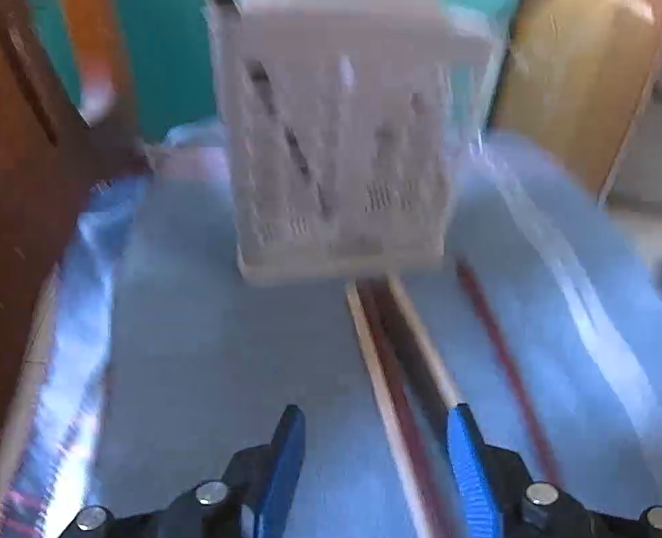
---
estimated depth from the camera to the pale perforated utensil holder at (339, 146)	20.6 centimetres.
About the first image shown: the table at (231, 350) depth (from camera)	21.3 centimetres.
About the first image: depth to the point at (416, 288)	25.4 centimetres.
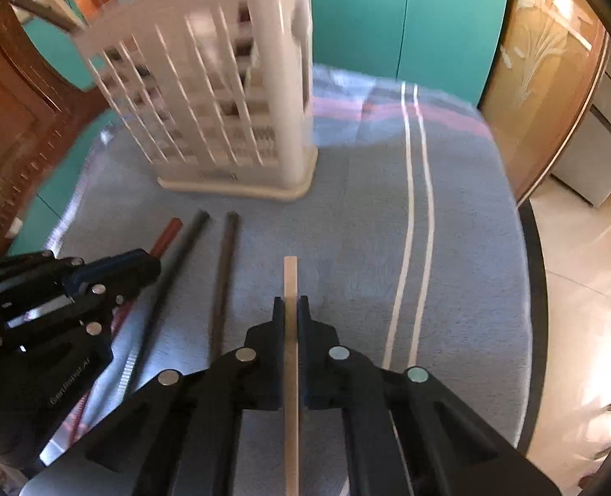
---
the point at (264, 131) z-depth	13.5 centimetres.
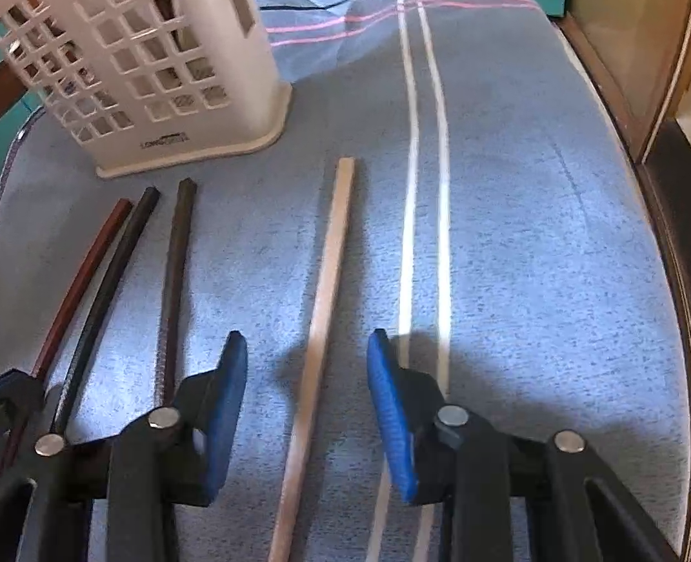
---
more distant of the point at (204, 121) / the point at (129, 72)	The point at (204, 121).
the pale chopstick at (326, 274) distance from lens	14.3 centimetres.
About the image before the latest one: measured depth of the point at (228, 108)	12.2 centimetres.
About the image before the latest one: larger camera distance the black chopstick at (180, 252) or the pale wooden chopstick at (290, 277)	The black chopstick.
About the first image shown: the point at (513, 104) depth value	117.5 centimetres.
